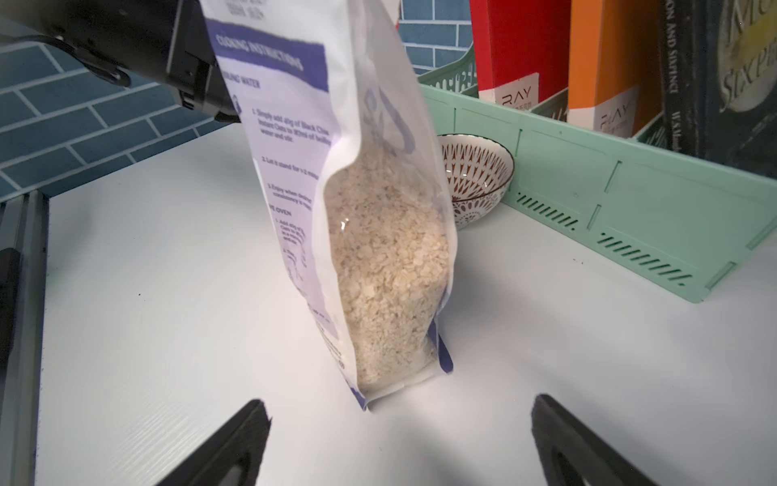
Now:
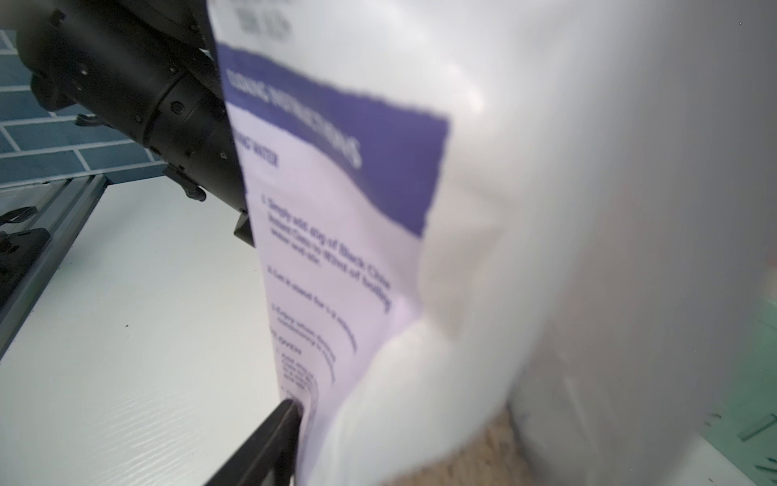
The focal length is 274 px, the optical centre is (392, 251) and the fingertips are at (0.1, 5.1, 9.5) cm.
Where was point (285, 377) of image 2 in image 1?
[284, 240]
